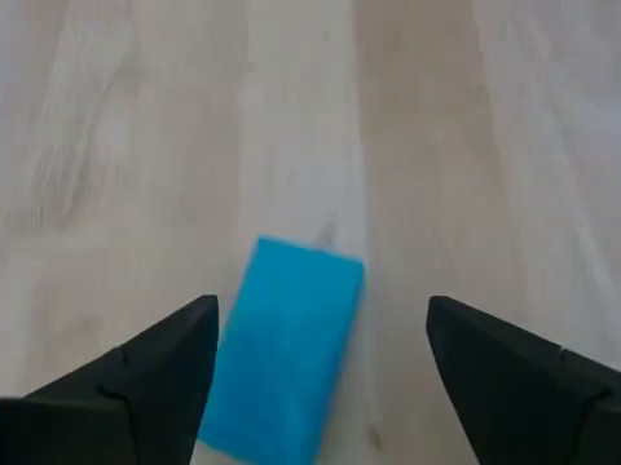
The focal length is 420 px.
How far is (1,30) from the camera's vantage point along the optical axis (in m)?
0.198

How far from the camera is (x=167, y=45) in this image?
183mm

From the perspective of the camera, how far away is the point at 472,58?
16.6 cm

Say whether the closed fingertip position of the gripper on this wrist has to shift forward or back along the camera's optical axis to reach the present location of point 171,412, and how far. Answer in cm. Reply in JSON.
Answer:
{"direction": "back", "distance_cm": 3.7}

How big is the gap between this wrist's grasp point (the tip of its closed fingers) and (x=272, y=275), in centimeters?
2.2

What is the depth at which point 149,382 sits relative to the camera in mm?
64

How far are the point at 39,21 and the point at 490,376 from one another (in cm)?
24.4

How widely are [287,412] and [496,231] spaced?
8.7 centimetres

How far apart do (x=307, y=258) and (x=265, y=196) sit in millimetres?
36

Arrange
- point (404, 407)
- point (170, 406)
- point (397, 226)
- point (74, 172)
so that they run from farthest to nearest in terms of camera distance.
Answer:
point (74, 172) → point (397, 226) → point (404, 407) → point (170, 406)

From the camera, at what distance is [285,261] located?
0.127m

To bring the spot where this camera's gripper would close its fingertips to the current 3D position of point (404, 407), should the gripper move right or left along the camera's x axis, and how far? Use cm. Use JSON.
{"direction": "right", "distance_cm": 2.4}

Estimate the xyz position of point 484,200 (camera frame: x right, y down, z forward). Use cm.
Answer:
(5.8, -1.1, 14.5)

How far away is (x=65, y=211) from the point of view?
15.8 cm

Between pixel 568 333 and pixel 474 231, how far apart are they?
0.040 meters

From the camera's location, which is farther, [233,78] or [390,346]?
[233,78]

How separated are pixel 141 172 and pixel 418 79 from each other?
0.114 meters

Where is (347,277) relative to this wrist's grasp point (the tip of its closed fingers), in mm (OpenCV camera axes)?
(8, -7, 14)

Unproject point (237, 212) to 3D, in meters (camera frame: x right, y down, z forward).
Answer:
(-0.027, -0.007, 0.151)

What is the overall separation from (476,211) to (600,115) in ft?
0.189

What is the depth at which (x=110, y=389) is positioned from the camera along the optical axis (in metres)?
0.058

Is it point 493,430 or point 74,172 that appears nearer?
point 493,430

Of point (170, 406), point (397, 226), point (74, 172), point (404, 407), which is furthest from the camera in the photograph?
point (74, 172)

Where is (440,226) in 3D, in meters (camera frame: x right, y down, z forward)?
(0.043, -0.002, 0.142)

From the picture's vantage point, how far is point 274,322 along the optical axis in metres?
0.119

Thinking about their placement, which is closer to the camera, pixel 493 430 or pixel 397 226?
pixel 493 430

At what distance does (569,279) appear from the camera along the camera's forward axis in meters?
0.133
